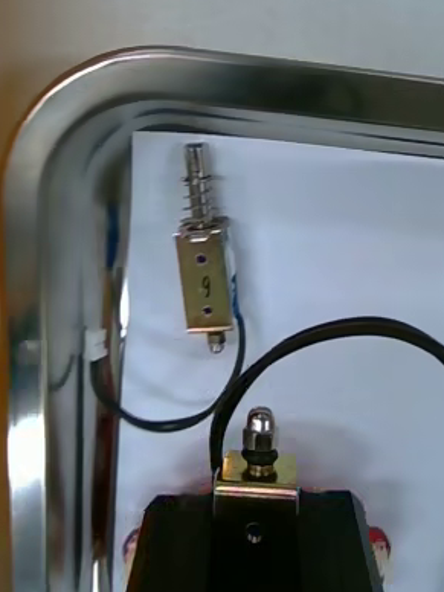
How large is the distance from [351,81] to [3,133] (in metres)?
0.096

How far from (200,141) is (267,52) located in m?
0.030

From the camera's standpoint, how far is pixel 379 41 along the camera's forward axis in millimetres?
153

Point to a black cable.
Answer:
[362, 331]

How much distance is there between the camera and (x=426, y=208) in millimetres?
172

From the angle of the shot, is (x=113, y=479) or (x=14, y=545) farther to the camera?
(x=113, y=479)

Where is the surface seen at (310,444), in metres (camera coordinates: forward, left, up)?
(0.206, -0.030, -0.049)

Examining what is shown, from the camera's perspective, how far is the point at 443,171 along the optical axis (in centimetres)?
16.7

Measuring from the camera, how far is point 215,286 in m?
0.165

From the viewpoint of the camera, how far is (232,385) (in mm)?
192

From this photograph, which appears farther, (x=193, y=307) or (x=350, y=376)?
(x=350, y=376)

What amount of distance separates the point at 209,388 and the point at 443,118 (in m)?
0.110

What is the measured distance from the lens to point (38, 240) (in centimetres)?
14.7

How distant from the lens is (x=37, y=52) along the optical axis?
15.5cm

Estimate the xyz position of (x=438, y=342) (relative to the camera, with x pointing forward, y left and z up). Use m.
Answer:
(0.190, -0.069, -0.015)

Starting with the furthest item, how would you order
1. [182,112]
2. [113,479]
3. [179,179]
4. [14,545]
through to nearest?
[113,479], [14,545], [179,179], [182,112]

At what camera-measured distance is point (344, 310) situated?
0.608 ft

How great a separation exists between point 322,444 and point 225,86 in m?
0.128
